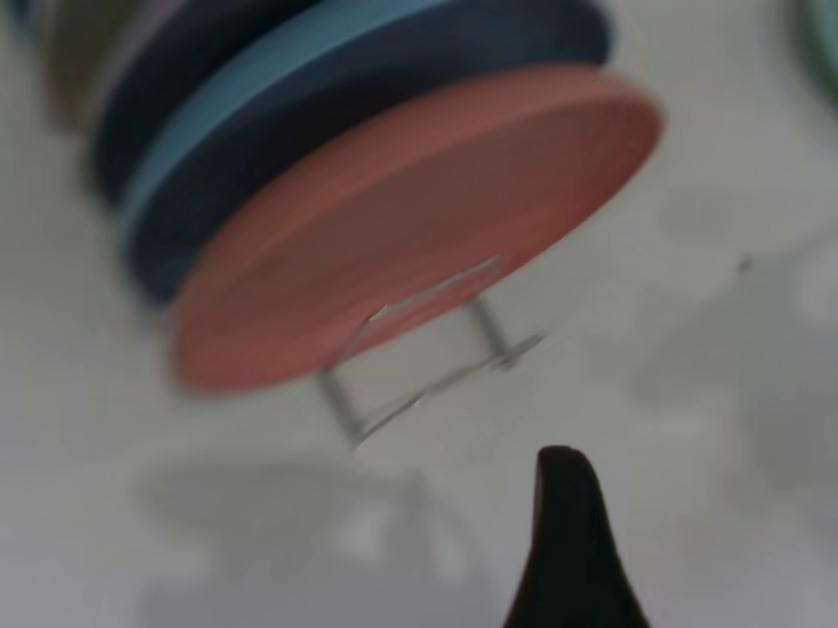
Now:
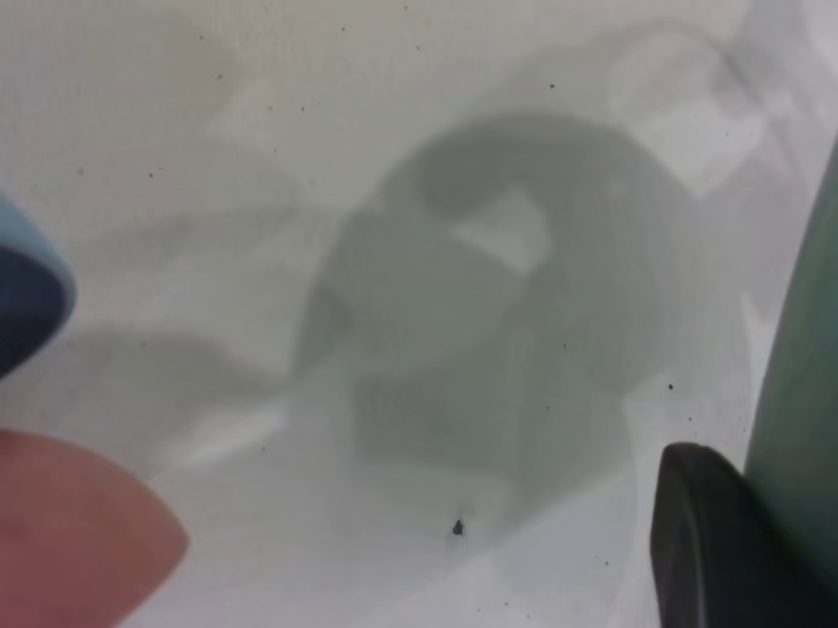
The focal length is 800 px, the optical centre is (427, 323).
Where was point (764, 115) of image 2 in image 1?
out of view
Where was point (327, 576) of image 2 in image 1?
[681, 296]
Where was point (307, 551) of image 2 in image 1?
[667, 283]
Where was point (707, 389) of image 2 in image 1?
out of view
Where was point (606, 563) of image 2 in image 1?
out of view
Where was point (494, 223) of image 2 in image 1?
[754, 101]
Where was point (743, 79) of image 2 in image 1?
out of view
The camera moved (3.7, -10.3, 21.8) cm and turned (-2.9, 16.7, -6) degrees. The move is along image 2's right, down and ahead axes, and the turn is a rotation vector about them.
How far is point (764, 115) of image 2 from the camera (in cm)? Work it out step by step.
Match in image 1: out of view, so can't triangulate
Depth by eye ≈ 33.0 cm
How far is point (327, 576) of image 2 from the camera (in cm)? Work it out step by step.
Match in image 1: (681, 296)
Lens distortion: small
Without the rotation = (681, 296) rotated by (2.9, -16.7, 6) degrees = (444, 271)
Shift in y = 271 - 576 = -305 px
Pixels from centre = 271 - 323 = -52 px
Depth = (focal length * move down - pixels from centre * move ahead) / shift = (800 * (-10.3) - (-52) * 21.8) / (-305) = (-8240 - (-1133.6)) / (-305) = -7106.4 / (-305) = 23.3 cm
